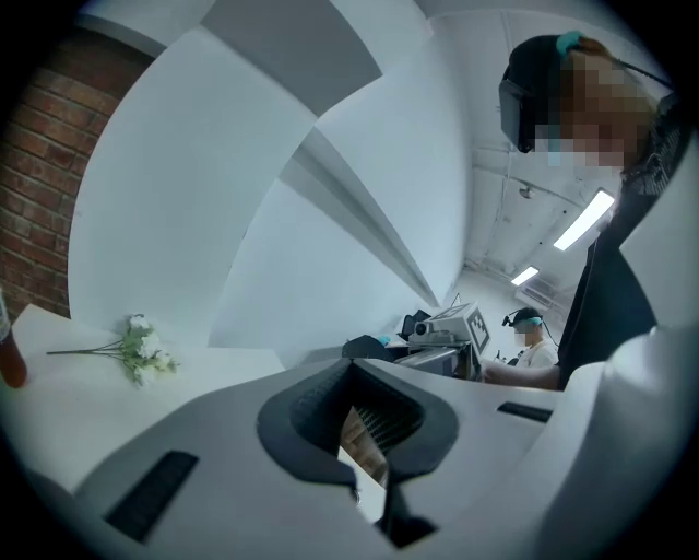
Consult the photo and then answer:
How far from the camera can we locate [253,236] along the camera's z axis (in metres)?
0.51

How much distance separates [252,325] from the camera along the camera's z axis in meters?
0.64

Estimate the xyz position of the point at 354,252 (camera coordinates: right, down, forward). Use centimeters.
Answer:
(2.2, -15.1, 89.2)

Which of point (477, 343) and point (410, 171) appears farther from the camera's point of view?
point (410, 171)

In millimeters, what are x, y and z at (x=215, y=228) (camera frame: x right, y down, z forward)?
(-286, -110, 286)

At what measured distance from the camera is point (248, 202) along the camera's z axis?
1.023ft

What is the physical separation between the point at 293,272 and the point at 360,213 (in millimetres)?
441

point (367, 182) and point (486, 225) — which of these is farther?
point (486, 225)

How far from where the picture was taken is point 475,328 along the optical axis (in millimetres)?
183

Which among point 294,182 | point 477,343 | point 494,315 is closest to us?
point 477,343

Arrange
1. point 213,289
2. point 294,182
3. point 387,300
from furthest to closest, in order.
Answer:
point 387,300
point 294,182
point 213,289

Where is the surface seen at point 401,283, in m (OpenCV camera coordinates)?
(0.473, 0.038, 1.494)

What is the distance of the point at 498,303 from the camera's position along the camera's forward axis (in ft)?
11.07

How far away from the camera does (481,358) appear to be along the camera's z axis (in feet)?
0.54

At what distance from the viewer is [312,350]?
102.0 centimetres

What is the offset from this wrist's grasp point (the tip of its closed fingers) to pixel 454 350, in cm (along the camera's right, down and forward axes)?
(11.6, 3.1, 5.9)

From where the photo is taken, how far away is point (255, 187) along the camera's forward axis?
306 mm

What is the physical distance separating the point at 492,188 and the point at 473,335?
8.964 ft

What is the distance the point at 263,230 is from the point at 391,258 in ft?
2.94

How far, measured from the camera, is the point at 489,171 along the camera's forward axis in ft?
4.92

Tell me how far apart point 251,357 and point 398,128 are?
1.02 meters

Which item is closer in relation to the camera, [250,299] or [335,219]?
[250,299]

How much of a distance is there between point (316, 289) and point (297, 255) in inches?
8.61

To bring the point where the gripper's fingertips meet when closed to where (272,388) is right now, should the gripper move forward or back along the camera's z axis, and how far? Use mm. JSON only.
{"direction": "back", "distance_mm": 43}

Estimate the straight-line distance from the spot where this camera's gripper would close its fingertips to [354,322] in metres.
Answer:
1.14

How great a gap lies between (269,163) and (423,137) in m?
0.86

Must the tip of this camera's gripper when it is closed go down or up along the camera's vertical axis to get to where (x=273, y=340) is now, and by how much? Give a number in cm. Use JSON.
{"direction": "down", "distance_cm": 25.2}
